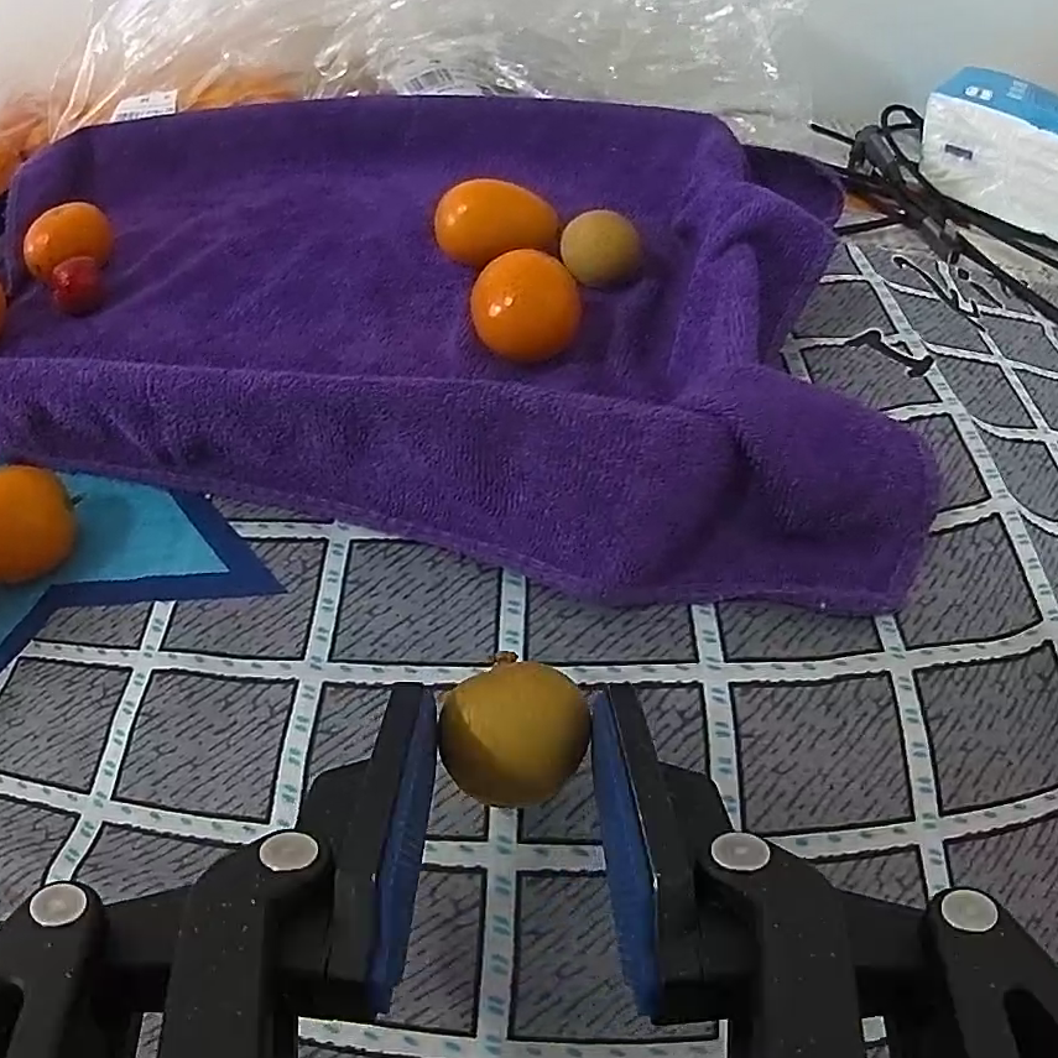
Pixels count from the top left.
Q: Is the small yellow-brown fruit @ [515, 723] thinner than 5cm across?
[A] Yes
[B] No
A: [A] Yes
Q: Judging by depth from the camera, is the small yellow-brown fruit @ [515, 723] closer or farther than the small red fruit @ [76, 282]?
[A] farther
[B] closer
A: [B] closer
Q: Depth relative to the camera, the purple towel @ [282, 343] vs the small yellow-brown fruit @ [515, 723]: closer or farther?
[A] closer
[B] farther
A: [B] farther
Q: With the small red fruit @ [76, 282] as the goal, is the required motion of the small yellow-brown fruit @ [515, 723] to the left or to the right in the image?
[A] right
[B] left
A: [B] left
